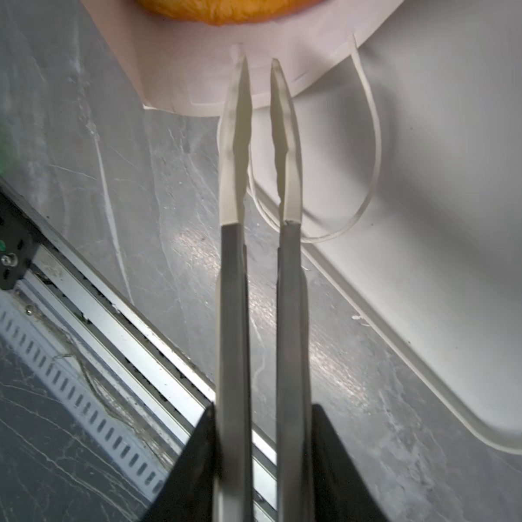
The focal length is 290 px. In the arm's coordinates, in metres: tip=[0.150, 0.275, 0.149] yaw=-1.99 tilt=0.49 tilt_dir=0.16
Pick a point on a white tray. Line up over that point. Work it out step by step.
White tray: at (496, 263)
Going straight down, the gripper lands at: (258, 419)
Error right in the picture ≈ 0.122 m
Error up in the picture ≈ 0.037 m
Picture right, in the arm's axes = (cos(yaw), sin(yaw)) = (cos(-1.99), sin(-1.99)) = (-0.407, -0.913)
Picture up, in the arm's axes = (-sin(yaw), cos(yaw)) = (0.913, -0.407)
Move = error right · picture right + error up · picture up = 0.122 · (-0.407, -0.913) + 0.037 · (0.913, -0.407) = (-0.016, -0.126) m
New position = tip + move = (0.150, 0.275) + (-0.016, -0.126) = (0.134, 0.149) m
Length of the move = √((-0.016)² + (-0.126)²) = 0.127 m
Lined up already (within 0.02 m)? 0.127 ≥ 0.02, so no
